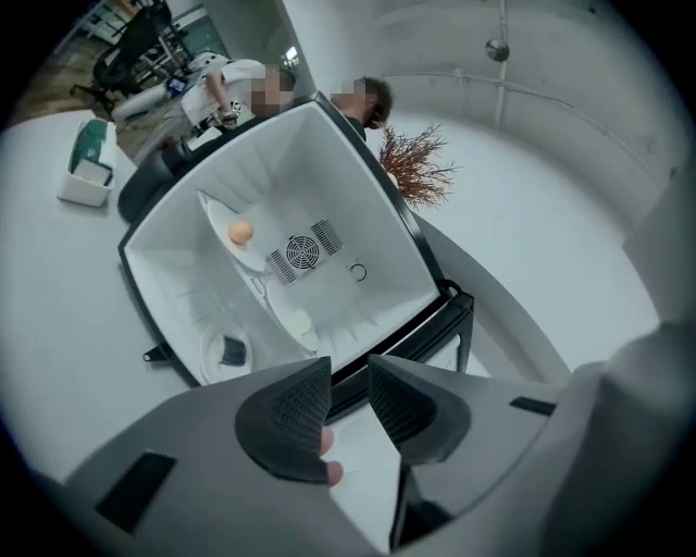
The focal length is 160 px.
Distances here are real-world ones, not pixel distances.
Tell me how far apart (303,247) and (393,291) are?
0.23 meters

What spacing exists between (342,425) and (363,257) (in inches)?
14.15

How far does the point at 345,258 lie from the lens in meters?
0.43

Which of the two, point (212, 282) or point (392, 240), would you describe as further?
point (212, 282)

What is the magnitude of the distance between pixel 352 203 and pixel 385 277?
0.18 meters

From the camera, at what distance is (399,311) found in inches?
10.19

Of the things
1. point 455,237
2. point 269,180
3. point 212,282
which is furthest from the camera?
point 455,237

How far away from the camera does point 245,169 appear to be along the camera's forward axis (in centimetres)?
23.7

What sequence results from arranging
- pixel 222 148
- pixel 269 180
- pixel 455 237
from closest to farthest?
pixel 222 148 → pixel 269 180 → pixel 455 237

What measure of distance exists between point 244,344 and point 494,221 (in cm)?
90.1

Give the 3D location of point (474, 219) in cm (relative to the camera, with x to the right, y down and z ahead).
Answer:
(47.8, -22.3, 52.6)

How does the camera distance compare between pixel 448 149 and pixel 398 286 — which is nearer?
pixel 398 286

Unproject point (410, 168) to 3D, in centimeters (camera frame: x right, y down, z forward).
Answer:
(14.2, -25.9, 33.6)

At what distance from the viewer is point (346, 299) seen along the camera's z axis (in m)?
0.43

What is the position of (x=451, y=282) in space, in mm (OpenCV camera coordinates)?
(160, 8, 236)

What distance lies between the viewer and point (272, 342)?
1.318 feet

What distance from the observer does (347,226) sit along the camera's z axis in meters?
0.39

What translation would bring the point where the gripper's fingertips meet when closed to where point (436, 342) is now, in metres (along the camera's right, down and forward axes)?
(0.111, 0.037, 0.094)

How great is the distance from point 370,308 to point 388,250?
0.12 metres

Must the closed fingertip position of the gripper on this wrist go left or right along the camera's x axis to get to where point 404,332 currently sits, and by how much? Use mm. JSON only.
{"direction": "right", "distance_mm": 74}

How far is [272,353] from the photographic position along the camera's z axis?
0.39 metres

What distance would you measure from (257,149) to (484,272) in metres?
0.65

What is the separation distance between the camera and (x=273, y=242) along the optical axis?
1.273ft

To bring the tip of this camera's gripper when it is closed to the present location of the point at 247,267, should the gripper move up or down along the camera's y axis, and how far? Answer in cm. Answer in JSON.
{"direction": "up", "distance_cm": 6.9}

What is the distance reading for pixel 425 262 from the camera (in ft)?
0.79

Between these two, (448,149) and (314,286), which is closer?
(314,286)

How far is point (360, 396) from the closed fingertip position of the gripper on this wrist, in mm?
132
